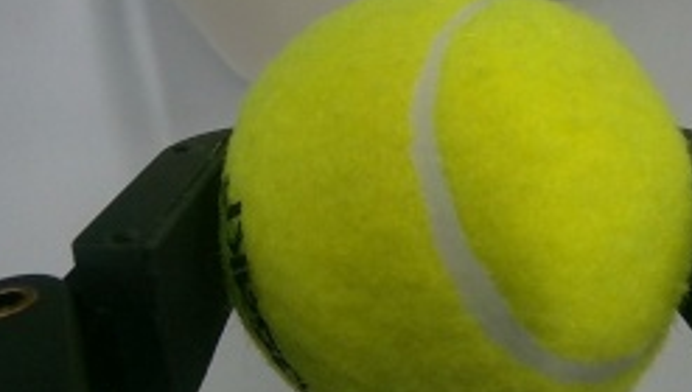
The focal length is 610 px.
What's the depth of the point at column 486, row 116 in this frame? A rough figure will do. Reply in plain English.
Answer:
The distance between the lens and the point at column 486, row 116 is 7 centimetres.
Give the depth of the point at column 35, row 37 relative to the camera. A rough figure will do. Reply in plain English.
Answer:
The z-distance from the camera to the point at column 35, row 37 is 29 centimetres.
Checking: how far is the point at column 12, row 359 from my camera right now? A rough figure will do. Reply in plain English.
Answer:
In this image, the depth of the point at column 12, row 359 is roughly 6 centimetres.
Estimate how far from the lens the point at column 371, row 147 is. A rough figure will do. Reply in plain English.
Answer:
In camera coordinates, the point at column 371, row 147 has a depth of 7 centimetres.
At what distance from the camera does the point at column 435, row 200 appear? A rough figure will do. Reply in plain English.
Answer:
The estimated depth of the point at column 435, row 200 from the camera is 6 centimetres.
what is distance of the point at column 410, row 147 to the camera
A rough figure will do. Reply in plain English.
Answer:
The distance from the camera to the point at column 410, row 147 comes out to 7 centimetres.
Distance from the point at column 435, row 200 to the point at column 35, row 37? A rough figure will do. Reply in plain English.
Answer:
The direct distance between the point at column 35, row 37 and the point at column 435, row 200 works out to 28 centimetres.
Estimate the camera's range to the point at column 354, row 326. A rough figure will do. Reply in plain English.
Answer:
From the lens, the point at column 354, row 326 is about 7 centimetres away.
